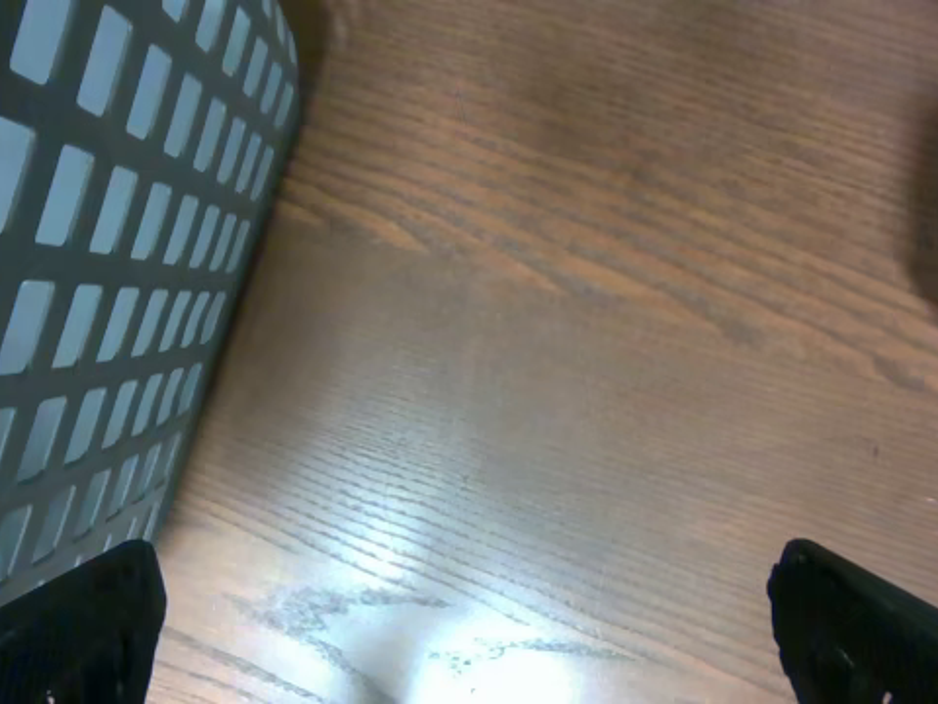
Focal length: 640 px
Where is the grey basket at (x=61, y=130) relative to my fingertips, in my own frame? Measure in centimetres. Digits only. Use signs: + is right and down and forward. -10.0, -5.3, 9.6
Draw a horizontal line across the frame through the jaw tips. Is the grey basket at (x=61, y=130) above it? yes
